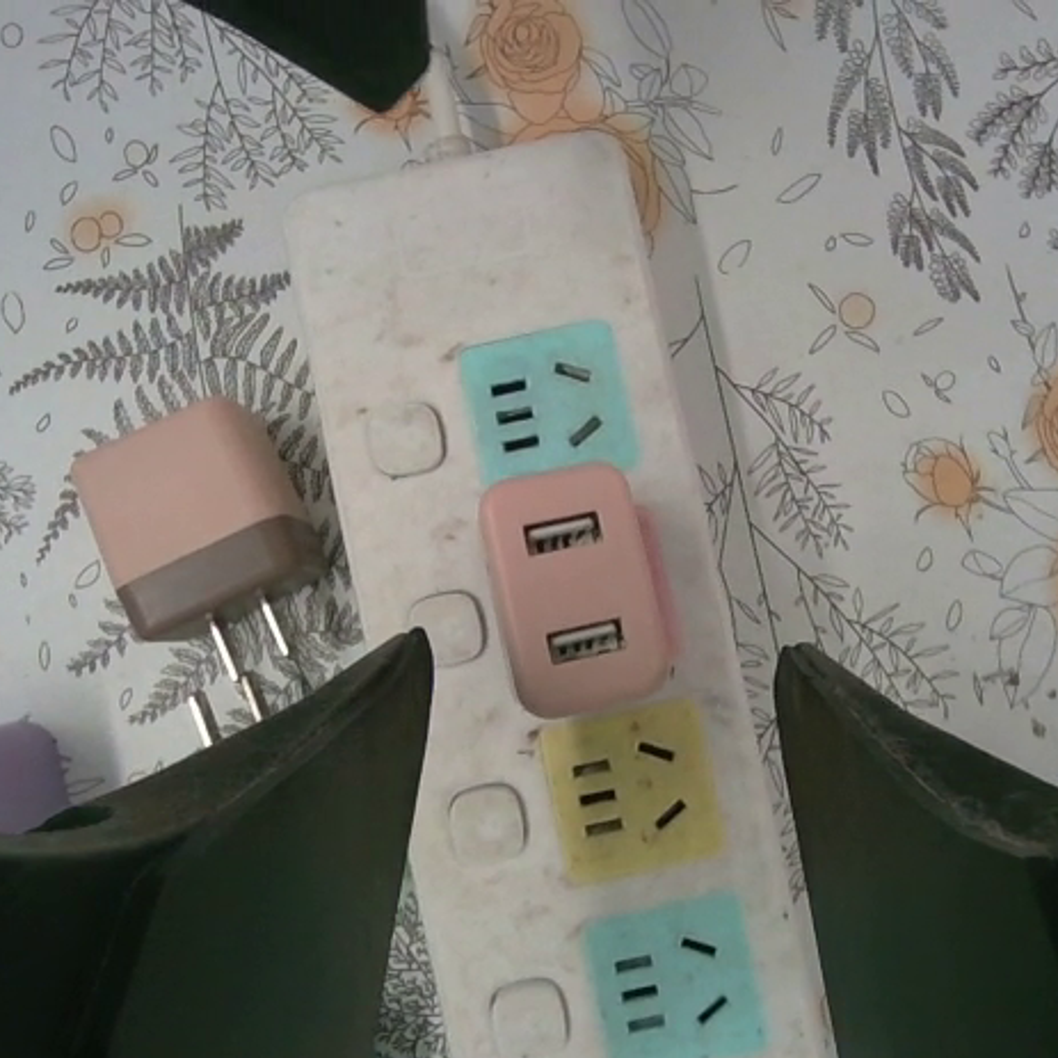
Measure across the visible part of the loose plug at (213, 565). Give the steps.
Physical size ≈ 4.3 cm
Edges: (123, 607), (308, 522)
Size in pixels = √((308 − 123)² + (607 − 522)²) = 204 px
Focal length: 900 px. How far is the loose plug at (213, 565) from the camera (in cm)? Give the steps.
Depth = focal length × physical size / size in pixels = 900 × 4.3 / 204 = 19.0 cm
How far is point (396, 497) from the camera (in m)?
0.194
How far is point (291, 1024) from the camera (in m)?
0.086
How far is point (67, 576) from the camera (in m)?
0.222
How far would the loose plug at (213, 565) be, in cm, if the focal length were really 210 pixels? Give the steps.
Depth = focal length × physical size / size in pixels = 210 × 4.3 / 204 = 4.4 cm
